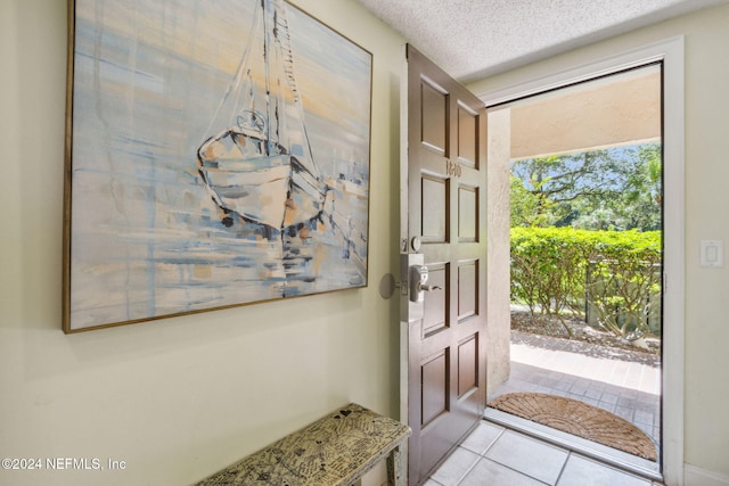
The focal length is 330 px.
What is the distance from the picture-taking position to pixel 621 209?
5.57 metres

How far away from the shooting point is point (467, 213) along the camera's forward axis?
2078 mm

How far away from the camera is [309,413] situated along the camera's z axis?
136 centimetres

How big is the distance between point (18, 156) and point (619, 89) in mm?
5232

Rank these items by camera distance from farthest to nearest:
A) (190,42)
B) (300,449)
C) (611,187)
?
(611,187) > (300,449) > (190,42)

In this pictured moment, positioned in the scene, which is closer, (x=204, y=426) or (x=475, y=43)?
(x=204, y=426)

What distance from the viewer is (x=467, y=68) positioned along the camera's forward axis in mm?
2160

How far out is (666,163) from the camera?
1677 mm

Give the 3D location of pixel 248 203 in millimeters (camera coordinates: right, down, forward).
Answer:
(-385, -133, 1112)

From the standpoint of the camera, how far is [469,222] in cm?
210

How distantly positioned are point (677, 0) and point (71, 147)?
95.6 inches

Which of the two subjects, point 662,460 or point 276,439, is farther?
point 662,460

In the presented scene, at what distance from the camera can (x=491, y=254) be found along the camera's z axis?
105 inches

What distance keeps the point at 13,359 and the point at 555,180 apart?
7.27 metres

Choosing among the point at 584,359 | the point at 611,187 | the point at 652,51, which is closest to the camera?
the point at 652,51

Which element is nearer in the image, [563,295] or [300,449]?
[300,449]

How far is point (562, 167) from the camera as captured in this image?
20.7 feet

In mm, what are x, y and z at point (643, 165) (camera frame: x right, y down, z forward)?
(4518, -1257, 5414)

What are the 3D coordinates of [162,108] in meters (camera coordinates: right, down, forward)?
(-0.56, -0.37, 0.92)

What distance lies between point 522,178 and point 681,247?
17.7 feet

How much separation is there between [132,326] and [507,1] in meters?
1.97

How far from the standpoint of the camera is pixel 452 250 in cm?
191

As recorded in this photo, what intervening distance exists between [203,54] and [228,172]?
1.16 ft
